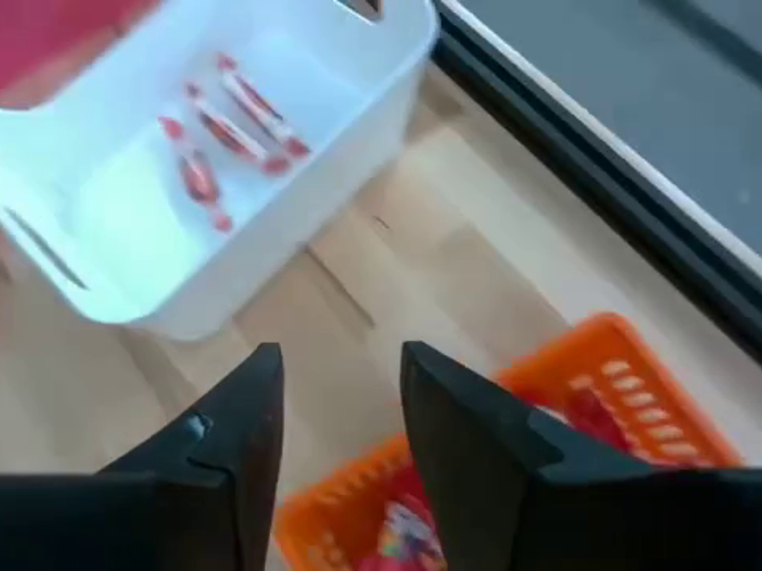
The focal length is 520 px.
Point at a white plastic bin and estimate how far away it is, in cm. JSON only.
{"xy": [142, 151], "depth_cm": 30.2}
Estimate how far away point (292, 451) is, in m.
0.246
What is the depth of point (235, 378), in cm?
8.7
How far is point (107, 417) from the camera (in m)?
0.261
